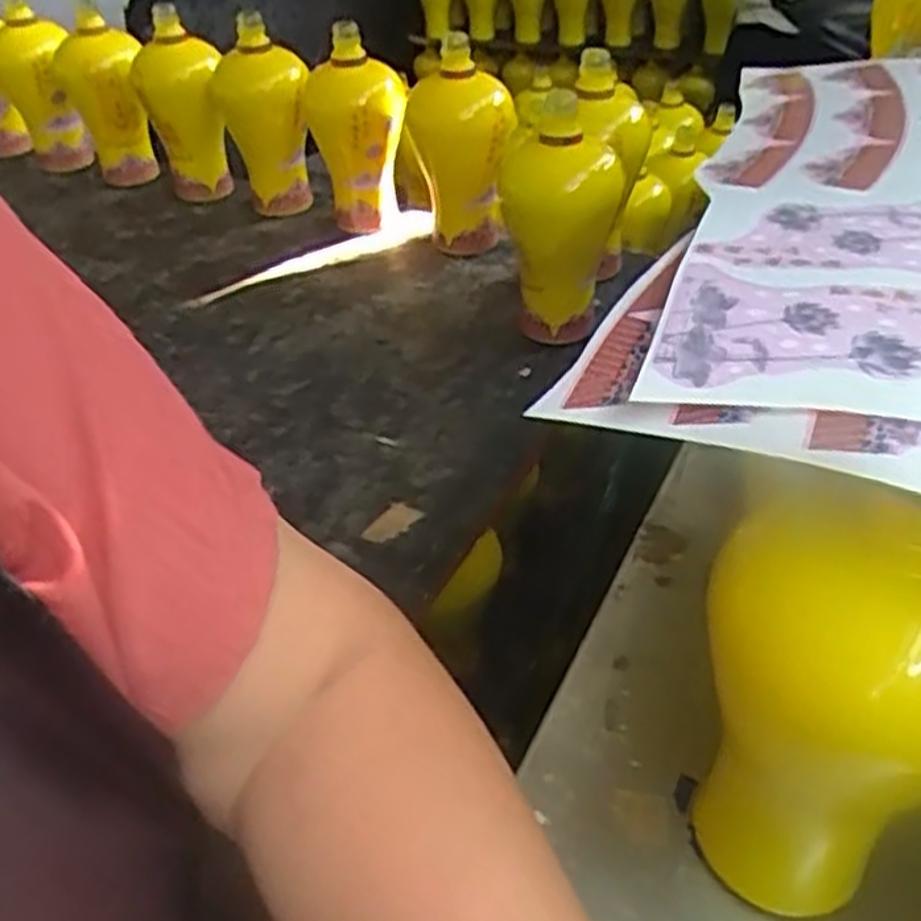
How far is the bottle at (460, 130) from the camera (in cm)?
90.5
